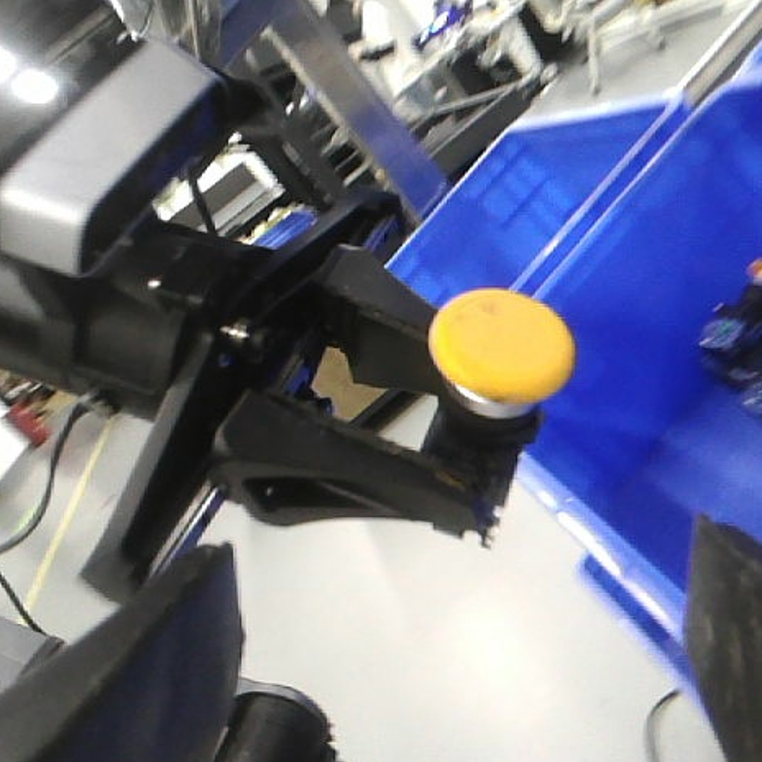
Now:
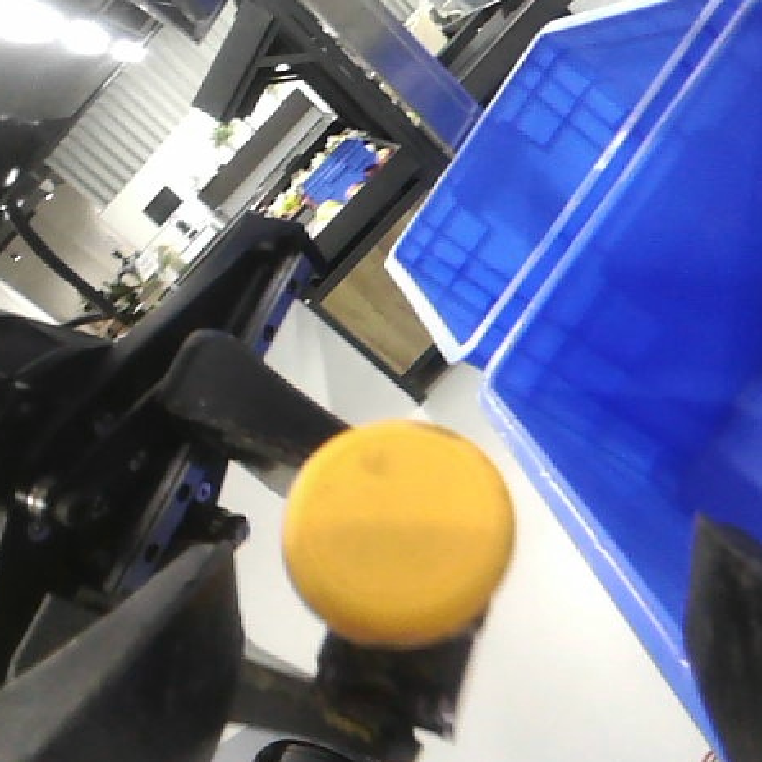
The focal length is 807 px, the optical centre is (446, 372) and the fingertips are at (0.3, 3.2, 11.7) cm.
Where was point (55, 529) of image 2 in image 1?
[234, 361]
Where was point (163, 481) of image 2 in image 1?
[293, 353]
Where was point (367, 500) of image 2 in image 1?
[486, 325]
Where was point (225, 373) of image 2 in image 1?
[360, 272]
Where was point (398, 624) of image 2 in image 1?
[509, 389]
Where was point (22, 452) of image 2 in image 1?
[225, 303]
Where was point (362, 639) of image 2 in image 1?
[485, 397]
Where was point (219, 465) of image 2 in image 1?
[316, 358]
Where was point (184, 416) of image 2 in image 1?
[335, 293]
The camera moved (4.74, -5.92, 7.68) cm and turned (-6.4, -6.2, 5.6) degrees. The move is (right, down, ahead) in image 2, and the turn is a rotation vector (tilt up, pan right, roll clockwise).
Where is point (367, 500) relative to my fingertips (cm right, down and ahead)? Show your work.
Match in image 1: (486, 325)
Lens distortion: small
With the camera's turn undone = (486, 325) rotated by (6.4, 6.2, -5.6) degrees = (566, 224)
Shift in y = 224 - 500 = -276 px
Pixels from centre = 224 - 372 = -148 px
Depth = (focal length * move down - pixels from centre * move ahead) / shift = (807 * (-5.92) - (-148) * 7.68) / (-276) = (-4777.44 - (-1136.64)) / (-276) = -3640.8 / (-276) = 13.2 cm
Right of the camera = (x - centre x) * depth / focal length = (367 - 446) * 13.2 / 807 = -1.3 cm
Down from the camera = (y - centre y) * depth / focal length = (500 - 372) * 13.2 / 807 = 2.1 cm
Offset = (right, down, depth) - fingertips = (-1.3, 2.1, 13.2) - (0.3, 3.2, 11.7) = (-1.6, -1.1, 1.5) cm
Is that point where the fingertips would close? no
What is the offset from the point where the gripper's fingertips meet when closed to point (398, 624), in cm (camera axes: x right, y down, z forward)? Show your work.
Match in image 1: (509, 389)
Lens distortion: small
With the camera's turn undone = (509, 389) rotated by (6.4, 6.2, -5.6) degrees = (595, 288)
Shift in y = 288 - 624 = -336 px
Pixels from centre = 288 - 372 = -84 px
Depth = (focal length * move down - pixels from centre * move ahead) / shift = (807 * (-5.92) - (-84) * 7.68) / (-336) = (-4777.44 - (-645.12)) / (-336) = -4132.32 / (-336) = 12.3 cm
Right of the camera = (x - centre x) * depth / focal length = (398 - 446) * 12.3 / 807 = -0.7 cm
Down from the camera = (y - centre y) * depth / focal length = (624 - 372) * 12.3 / 807 = 3.8 cm
Offset = (right, down, depth) - fingertips = (-0.7, 3.8, 12.3) - (0.3, 3.2, 11.7) = (-1.0, 0.6, 0.6) cm
Is that point where the fingertips would close? yes
